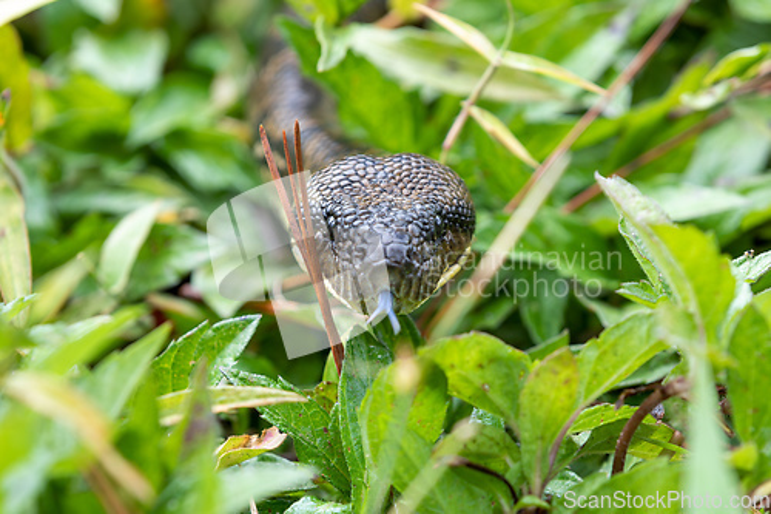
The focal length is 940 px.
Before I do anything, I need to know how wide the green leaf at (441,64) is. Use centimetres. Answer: Around 2.0 cm.
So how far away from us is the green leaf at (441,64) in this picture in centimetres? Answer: Around 35.4 cm.
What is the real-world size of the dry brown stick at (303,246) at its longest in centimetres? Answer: Around 6.6 cm.
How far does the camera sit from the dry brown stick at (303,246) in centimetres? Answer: Around 24.9 cm.
